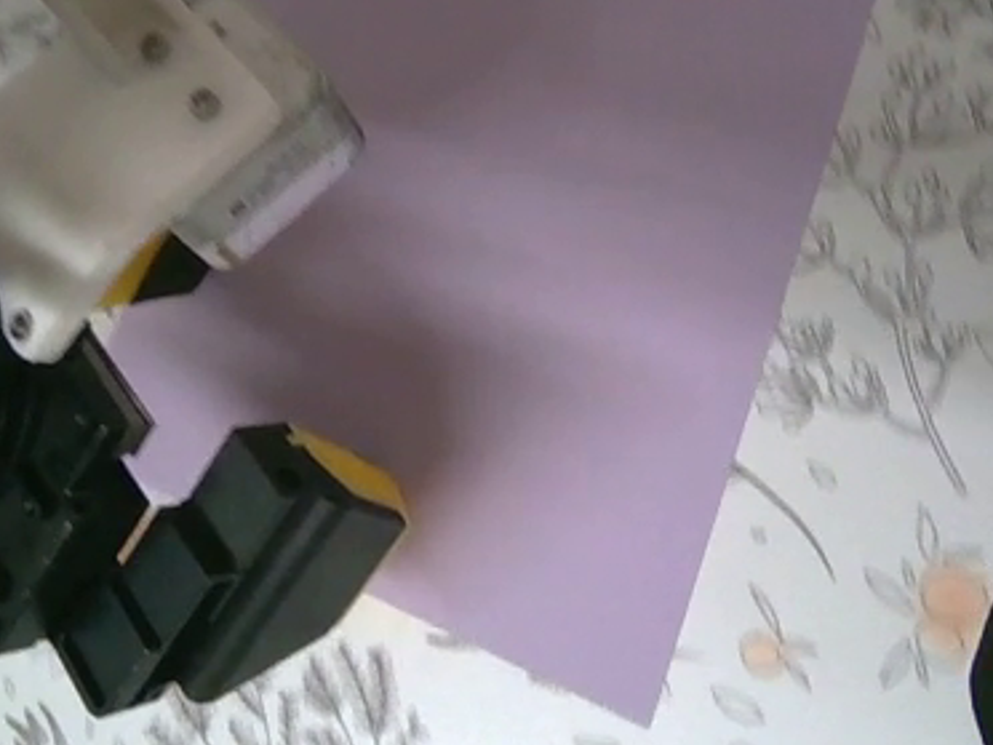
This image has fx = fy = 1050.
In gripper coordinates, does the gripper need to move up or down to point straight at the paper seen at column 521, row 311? down
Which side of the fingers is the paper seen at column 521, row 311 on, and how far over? 1.5 cm to the right
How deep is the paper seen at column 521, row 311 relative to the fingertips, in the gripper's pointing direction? approximately 17.4 cm
